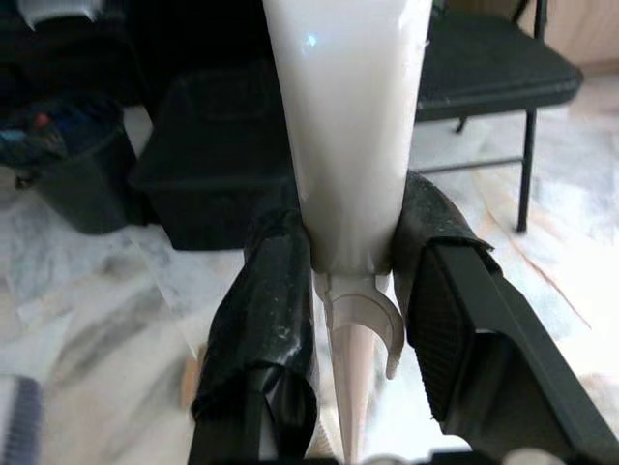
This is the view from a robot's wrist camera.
Question: camera to point (371, 94) distance pls
[a] 2.4 in
[b] 1.6 in
Answer: a

Question: Looking at this photo, what's the depth of point (574, 286)?
[a] 34.9 in
[b] 17.6 in
Answer: a

Question: Camera-wise, point (369, 346) or point (161, 284), which is closer?
[a] point (161, 284)
[b] point (369, 346)
Answer: b

Question: Which one is farther, camera-wise: point (167, 201) or point (564, 215)?
[a] point (167, 201)
[b] point (564, 215)
Answer: b

Question: How far from the camera would you say point (576, 217) is?
[a] 83.9 in
[b] 57.6 in
[c] 122.2 in
[d] 39.5 in
Answer: d

